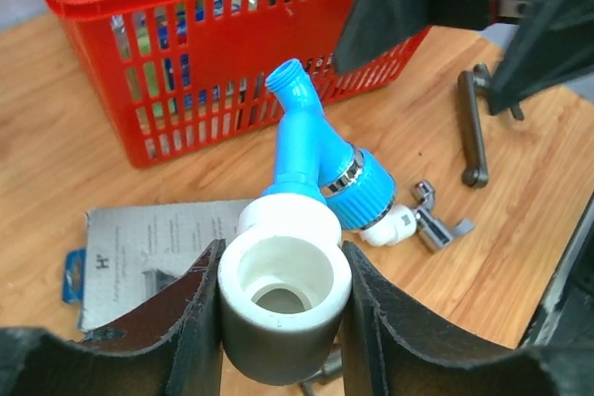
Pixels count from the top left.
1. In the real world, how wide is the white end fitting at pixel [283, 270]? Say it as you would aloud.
Three centimetres
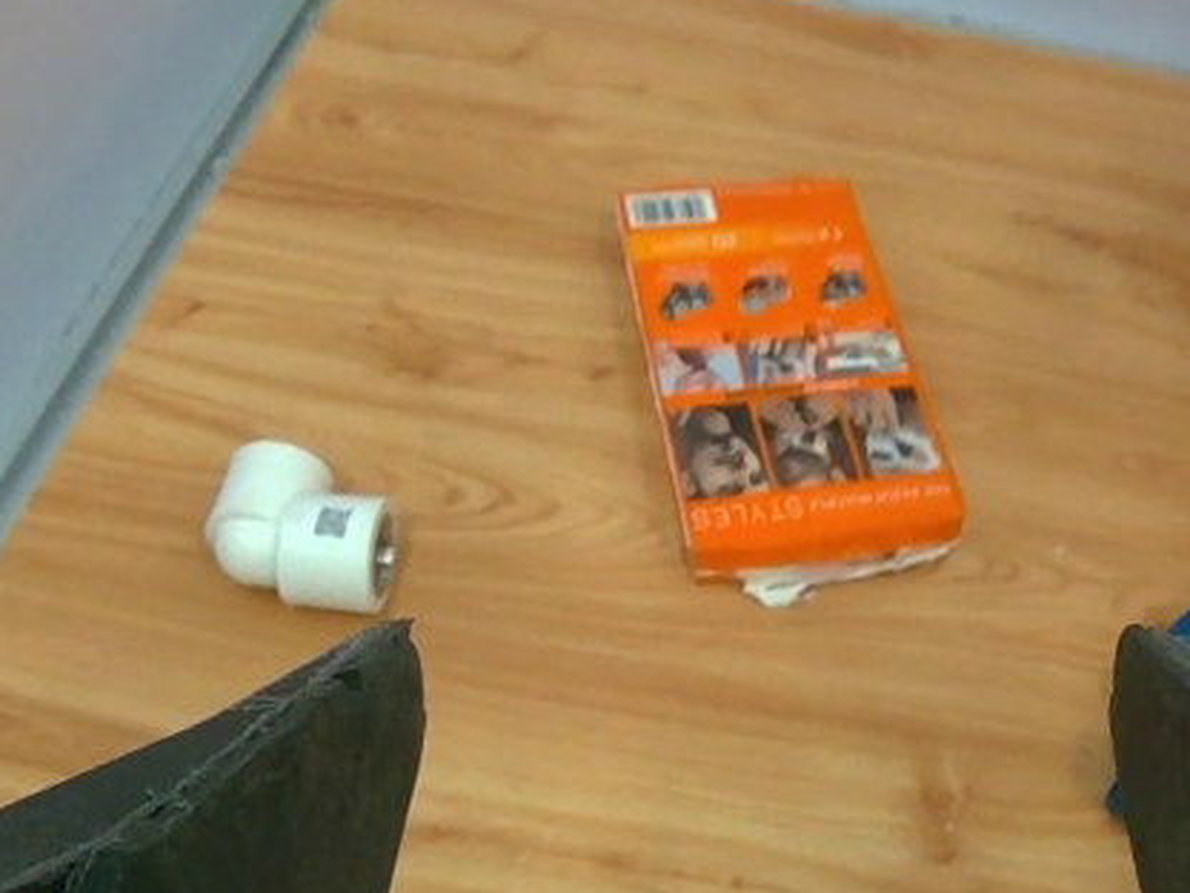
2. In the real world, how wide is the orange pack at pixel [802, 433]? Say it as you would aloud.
Ten centimetres
